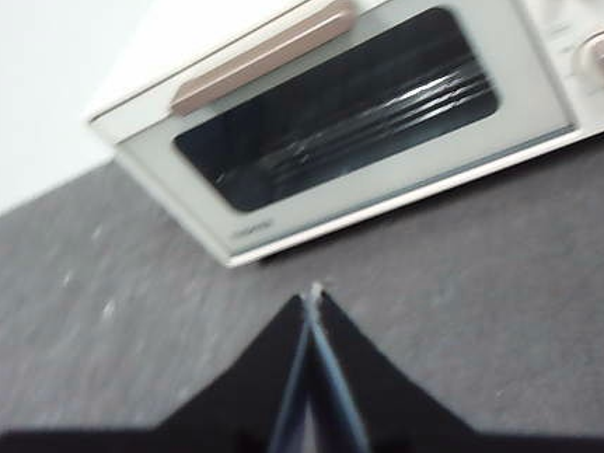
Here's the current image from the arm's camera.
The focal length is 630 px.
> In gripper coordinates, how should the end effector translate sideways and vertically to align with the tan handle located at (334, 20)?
right by 1.1 centimetres and up by 3.1 centimetres
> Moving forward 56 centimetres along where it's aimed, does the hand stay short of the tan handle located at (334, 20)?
nope
